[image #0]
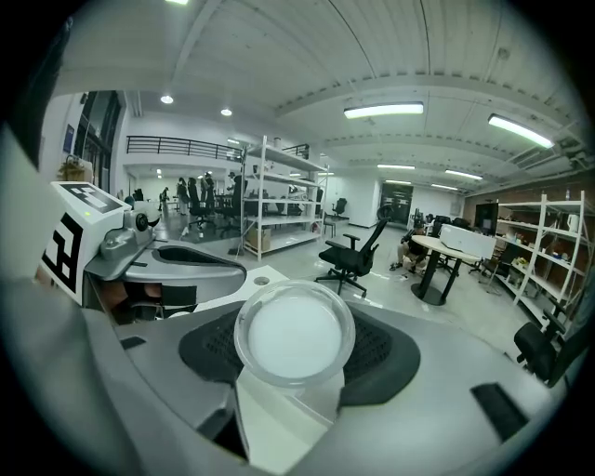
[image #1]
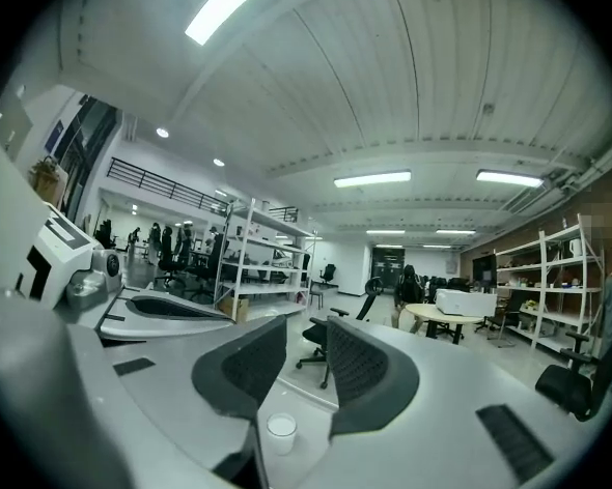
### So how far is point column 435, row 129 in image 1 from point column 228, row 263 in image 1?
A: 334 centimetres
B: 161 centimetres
A

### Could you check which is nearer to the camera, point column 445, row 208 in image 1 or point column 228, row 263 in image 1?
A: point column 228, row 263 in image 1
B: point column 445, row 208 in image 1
A

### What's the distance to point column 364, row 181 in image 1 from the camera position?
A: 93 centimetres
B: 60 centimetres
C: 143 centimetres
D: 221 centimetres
D

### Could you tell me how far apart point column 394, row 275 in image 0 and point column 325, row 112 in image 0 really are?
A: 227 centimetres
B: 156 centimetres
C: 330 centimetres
C

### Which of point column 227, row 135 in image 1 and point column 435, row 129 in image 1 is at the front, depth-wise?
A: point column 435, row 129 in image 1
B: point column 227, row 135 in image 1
A

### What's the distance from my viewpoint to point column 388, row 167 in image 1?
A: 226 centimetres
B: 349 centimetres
A

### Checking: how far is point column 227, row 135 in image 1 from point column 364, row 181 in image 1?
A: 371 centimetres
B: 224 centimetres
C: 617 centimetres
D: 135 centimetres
B

